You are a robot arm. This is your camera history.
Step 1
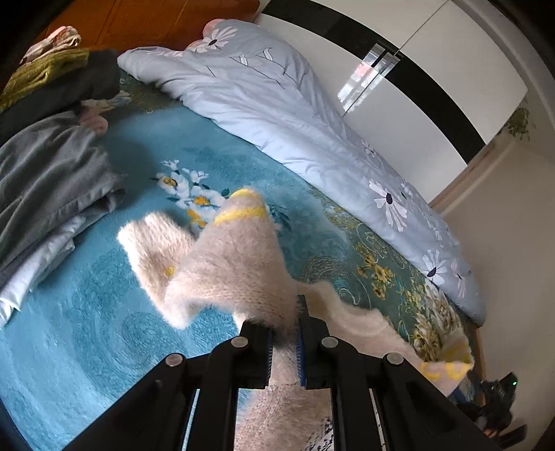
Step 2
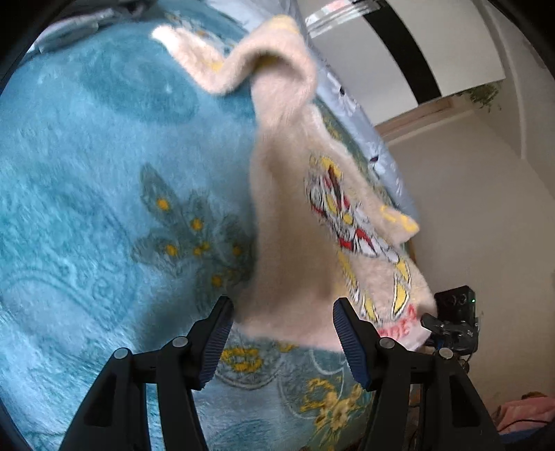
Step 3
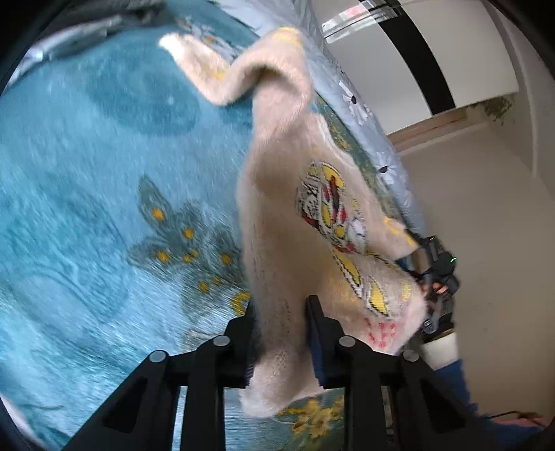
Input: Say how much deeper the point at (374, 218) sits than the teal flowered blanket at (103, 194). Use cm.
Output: 27.9 cm
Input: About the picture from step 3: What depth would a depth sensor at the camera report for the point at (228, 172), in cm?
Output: 17.1 cm
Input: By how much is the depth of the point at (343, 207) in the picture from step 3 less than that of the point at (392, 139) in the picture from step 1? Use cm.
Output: 102.1 cm
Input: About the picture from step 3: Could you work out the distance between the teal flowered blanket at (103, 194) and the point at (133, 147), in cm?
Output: 4.1 cm
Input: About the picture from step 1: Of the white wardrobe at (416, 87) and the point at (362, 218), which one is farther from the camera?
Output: the white wardrobe at (416, 87)
